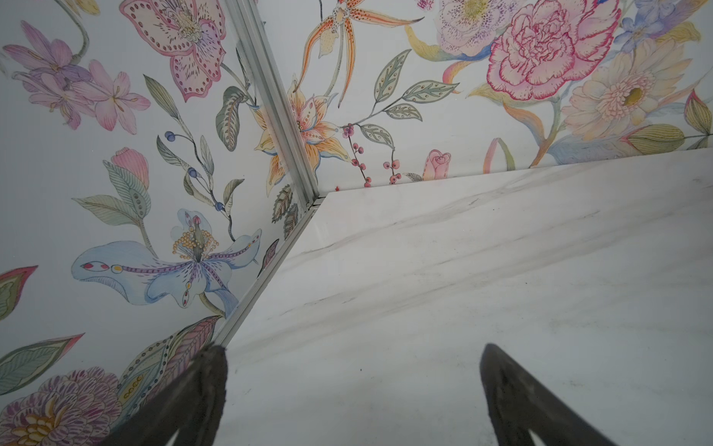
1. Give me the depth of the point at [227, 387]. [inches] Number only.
9.4
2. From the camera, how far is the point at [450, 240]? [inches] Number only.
12.6
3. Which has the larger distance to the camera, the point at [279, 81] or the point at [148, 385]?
point at [279, 81]
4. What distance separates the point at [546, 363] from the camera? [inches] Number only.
7.5
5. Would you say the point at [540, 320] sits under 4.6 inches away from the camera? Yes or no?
no
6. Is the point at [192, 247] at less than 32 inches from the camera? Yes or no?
yes
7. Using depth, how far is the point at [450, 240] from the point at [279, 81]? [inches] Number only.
15.9
